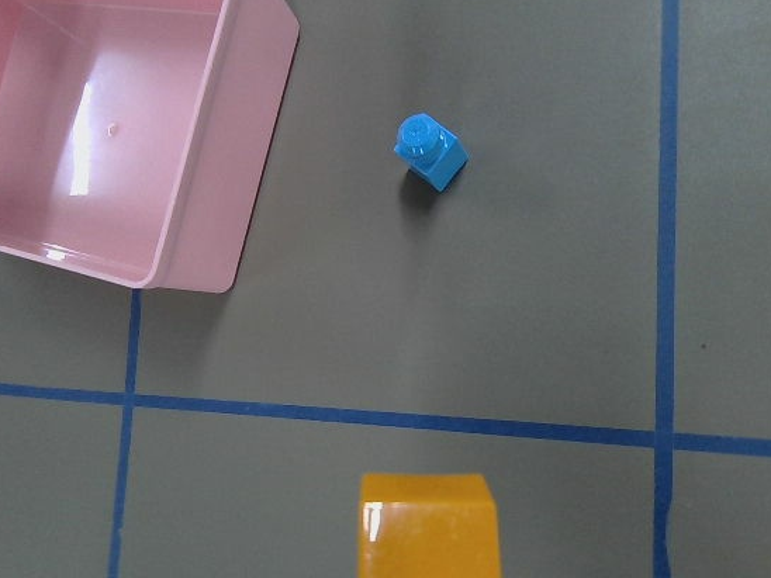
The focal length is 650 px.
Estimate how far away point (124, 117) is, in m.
0.553
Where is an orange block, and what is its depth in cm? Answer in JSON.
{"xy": [431, 560], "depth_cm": 14.2}
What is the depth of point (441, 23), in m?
0.467
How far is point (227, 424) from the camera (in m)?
0.487
